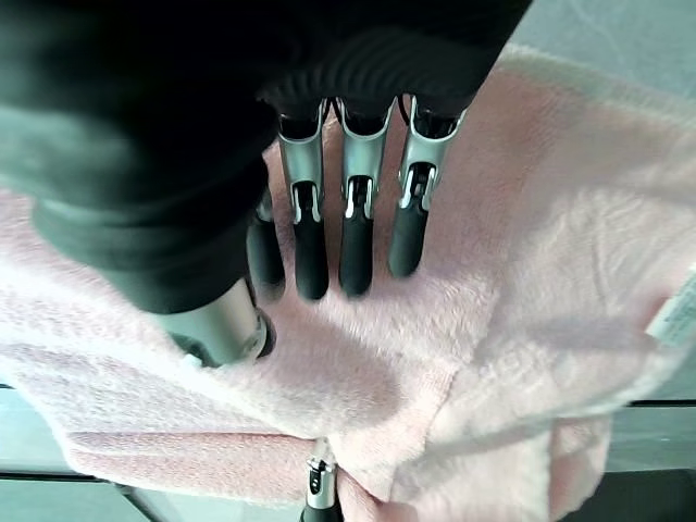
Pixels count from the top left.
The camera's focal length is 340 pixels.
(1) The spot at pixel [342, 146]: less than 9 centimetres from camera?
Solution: No.
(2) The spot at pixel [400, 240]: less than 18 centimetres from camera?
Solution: Yes.
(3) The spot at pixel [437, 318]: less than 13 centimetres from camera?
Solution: No.
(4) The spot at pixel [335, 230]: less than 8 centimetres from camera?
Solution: No.
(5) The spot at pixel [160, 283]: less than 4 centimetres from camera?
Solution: No.
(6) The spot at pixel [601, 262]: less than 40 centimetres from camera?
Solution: Yes.
